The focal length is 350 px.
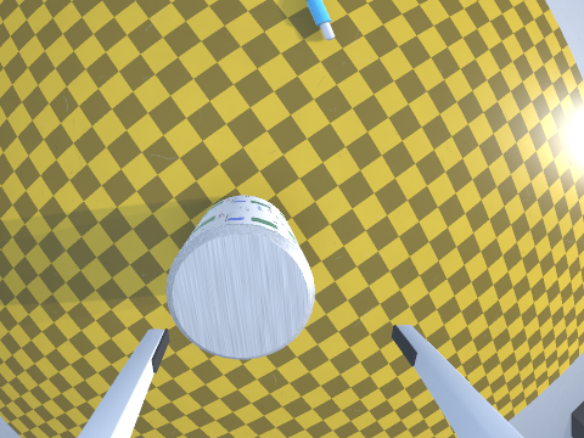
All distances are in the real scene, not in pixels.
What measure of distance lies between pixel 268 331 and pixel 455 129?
0.228m

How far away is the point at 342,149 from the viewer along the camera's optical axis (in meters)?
0.263

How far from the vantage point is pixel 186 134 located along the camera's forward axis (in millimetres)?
247

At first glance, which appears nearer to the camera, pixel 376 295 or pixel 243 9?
pixel 243 9

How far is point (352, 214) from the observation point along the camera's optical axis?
27.4 centimetres

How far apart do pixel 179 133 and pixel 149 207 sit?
0.063 metres

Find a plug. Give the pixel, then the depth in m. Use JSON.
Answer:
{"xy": [321, 17], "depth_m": 0.230}

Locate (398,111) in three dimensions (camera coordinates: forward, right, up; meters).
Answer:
(0.262, 0.087, 0.086)

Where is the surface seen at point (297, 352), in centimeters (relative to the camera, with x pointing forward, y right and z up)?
(29.4, 0.6, -11.8)

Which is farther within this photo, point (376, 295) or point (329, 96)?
point (376, 295)

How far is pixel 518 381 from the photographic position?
346 millimetres

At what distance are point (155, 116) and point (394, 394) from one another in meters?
0.345

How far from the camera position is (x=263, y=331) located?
0.545 ft

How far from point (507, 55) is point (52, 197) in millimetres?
432

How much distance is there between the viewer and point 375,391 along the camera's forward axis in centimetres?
31.5

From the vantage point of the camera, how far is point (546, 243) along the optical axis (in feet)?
1.011

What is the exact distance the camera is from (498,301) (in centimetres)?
31.2

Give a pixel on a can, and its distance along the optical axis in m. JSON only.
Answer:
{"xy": [241, 281], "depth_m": 0.160}
